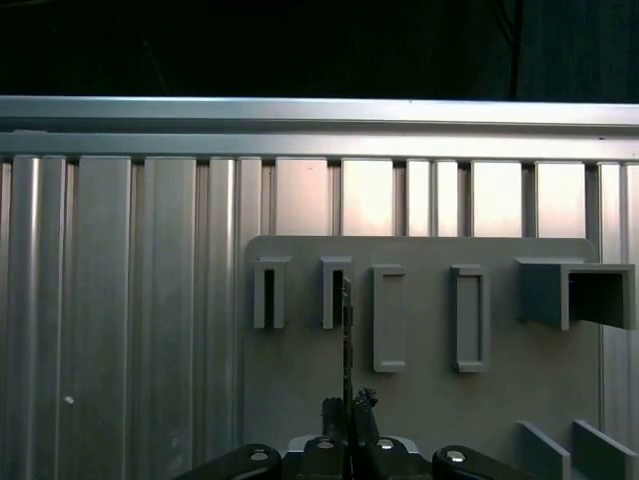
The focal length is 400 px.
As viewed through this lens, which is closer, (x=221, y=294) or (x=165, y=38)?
(x=221, y=294)

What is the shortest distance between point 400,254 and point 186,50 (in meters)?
1.010

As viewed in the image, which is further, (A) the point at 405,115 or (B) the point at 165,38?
(B) the point at 165,38

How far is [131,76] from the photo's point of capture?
3.312 ft

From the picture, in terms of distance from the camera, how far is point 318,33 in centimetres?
102.1

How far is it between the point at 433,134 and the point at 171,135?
15.9cm

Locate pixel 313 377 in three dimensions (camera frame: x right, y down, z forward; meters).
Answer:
(-0.003, 0.076, 0.229)

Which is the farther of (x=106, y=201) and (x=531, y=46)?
(x=531, y=46)

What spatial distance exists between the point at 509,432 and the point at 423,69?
986 mm

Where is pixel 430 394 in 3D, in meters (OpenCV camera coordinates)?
(0.065, 0.086, 0.228)

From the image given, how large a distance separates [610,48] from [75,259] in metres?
1.343

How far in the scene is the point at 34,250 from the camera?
23.4 cm

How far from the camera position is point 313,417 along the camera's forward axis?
0.228m

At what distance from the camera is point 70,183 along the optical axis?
9.38 inches

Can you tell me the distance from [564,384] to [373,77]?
3.083 ft

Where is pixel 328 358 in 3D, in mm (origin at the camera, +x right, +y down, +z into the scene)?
(6, 65, 229)

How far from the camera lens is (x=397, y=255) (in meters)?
0.230

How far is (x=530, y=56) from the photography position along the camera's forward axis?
103.5cm

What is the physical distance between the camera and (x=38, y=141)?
0.235 metres

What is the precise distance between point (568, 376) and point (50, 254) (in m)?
0.315

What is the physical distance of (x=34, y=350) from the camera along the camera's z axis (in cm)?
23.2
